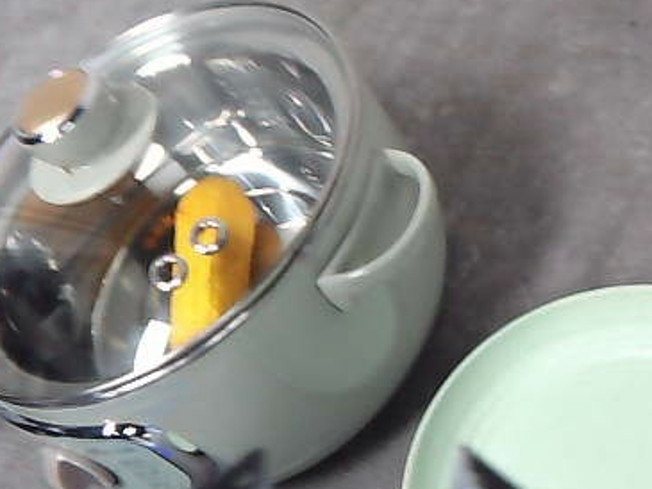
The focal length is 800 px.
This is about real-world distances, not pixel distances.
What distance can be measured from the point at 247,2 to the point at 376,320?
194mm

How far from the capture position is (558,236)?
0.45m

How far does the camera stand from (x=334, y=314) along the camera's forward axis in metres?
0.35

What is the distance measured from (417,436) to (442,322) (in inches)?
3.35

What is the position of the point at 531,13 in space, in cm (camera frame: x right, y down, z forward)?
(14.1, -15.8, 56.4)

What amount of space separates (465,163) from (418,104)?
0.07 metres

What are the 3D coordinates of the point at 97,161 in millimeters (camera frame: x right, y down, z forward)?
(-119, -43, 432)

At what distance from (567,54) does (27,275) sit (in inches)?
14.10

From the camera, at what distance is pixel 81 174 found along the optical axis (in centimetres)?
43.3

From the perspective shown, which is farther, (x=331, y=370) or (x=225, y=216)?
(x=225, y=216)

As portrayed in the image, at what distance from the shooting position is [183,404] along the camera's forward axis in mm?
344

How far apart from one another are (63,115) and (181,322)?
0.12 metres

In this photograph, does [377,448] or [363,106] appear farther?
[377,448]

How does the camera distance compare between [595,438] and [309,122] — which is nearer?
[595,438]

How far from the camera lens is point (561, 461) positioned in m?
0.37

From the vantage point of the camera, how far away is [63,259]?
48.2 cm

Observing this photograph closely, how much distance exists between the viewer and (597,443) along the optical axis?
1.198 ft

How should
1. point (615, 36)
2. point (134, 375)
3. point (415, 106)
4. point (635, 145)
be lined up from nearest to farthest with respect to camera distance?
point (134, 375)
point (635, 145)
point (615, 36)
point (415, 106)

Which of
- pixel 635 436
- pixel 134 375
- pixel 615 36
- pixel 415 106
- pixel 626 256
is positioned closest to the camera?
pixel 134 375

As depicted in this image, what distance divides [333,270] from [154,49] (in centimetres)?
20.8

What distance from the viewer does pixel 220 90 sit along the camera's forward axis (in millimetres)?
482

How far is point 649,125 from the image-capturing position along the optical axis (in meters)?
0.46

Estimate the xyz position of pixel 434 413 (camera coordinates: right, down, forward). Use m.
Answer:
(0.054, 0.084, 0.391)
